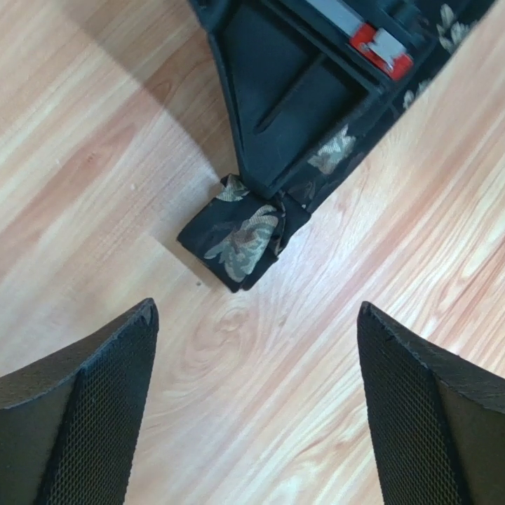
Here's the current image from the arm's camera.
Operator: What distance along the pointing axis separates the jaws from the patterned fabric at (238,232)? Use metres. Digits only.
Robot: 0.062
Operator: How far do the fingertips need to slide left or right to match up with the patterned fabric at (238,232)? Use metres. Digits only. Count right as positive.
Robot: -0.009
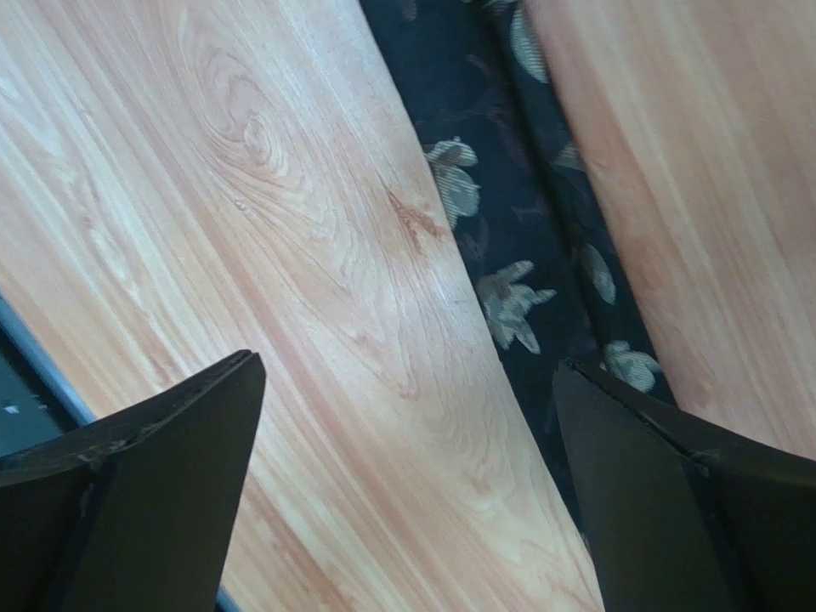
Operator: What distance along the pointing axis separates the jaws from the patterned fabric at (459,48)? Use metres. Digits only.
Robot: 0.077
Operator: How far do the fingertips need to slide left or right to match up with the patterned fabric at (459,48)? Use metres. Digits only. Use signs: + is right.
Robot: 0.015
